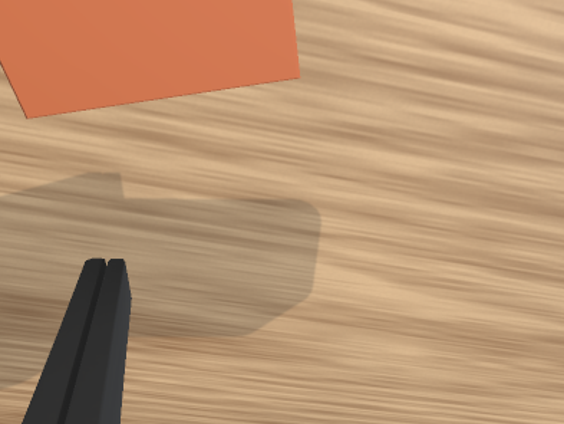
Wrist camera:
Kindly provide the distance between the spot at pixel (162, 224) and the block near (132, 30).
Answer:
67 mm
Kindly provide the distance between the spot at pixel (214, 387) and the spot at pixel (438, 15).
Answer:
131 mm
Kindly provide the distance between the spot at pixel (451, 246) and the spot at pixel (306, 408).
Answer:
83 mm
